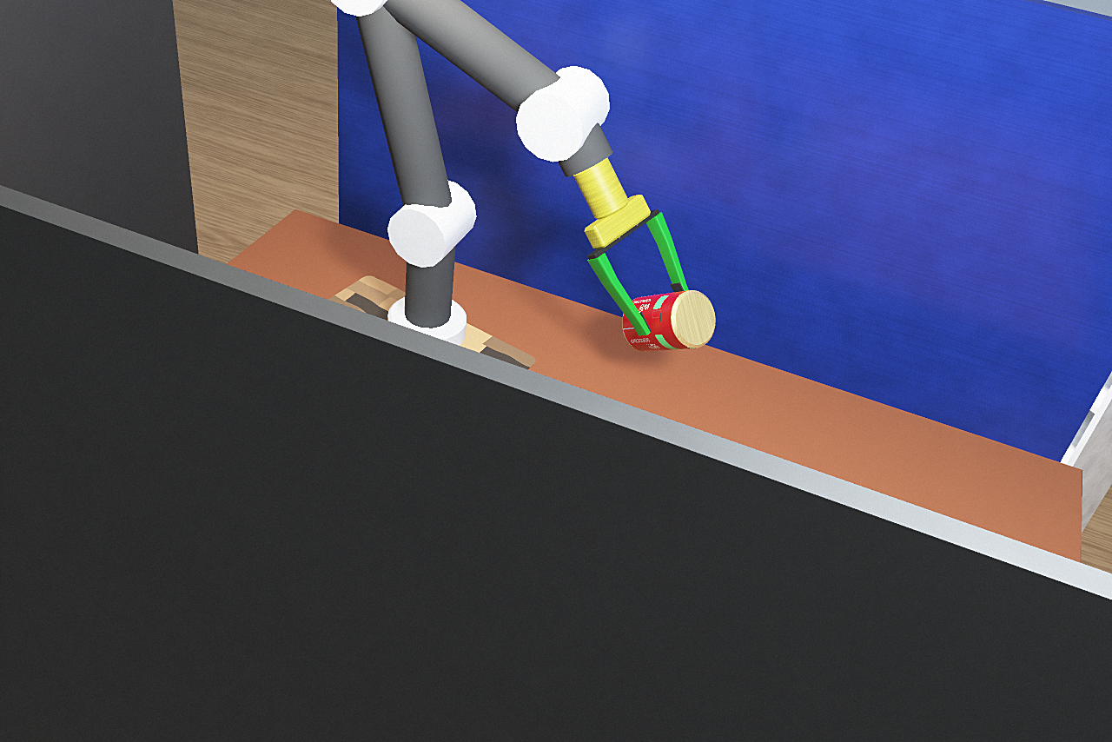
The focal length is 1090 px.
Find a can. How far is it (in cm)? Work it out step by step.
Location: (672, 321)
Opposite edges: (622, 325), (714, 317)
Span in the image = sqrt((714 - 622)^2 + (325 - 317)^2) = 92 px
Physical span: about 12.4 cm
Distance = focal length * physical span / span in the image = 1090 * 12.4 / 92 = 146.9 cm
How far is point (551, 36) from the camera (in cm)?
165.8
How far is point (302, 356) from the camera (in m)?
0.71
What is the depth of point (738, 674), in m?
0.73
